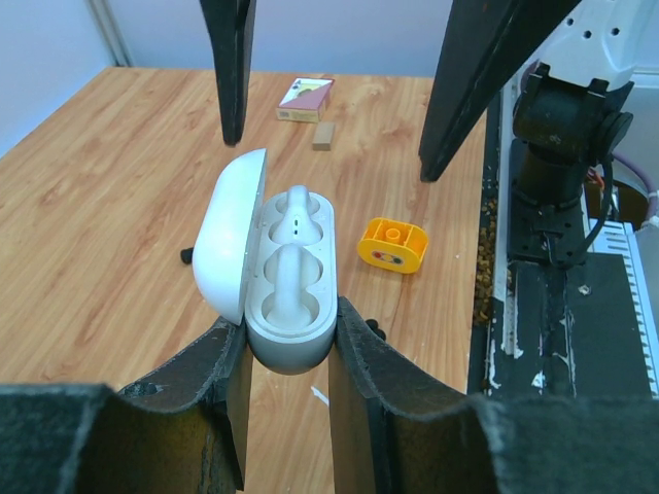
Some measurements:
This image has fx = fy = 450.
The point at x=410, y=79 or the rounded orange toy brick at pixel x=392, y=245: which one is nearer the camera?
rounded orange toy brick at pixel x=392, y=245

Any idea how far the point at x=338, y=324 is from the rounded orange toy brick at pixel x=392, y=245 (mm)? Number only.
315

Give the depth of the point at x=171, y=224 relative to the camera. Use mm. Number only.
525

How far away from the viewer does the point at x=162, y=458 sit (mm)? Number only.
45

